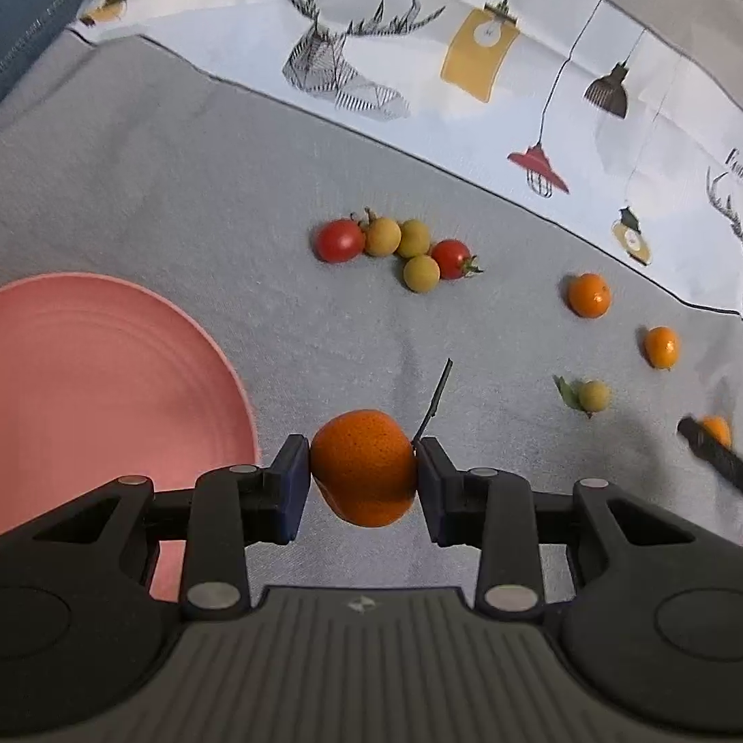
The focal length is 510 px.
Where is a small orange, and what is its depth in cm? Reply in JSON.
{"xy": [362, 455], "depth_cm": 13.3}
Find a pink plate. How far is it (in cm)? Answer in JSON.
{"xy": [63, 385], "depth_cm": 23.8}
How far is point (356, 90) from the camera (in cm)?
43.6
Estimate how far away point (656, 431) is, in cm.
40.8
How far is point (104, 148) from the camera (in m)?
0.31
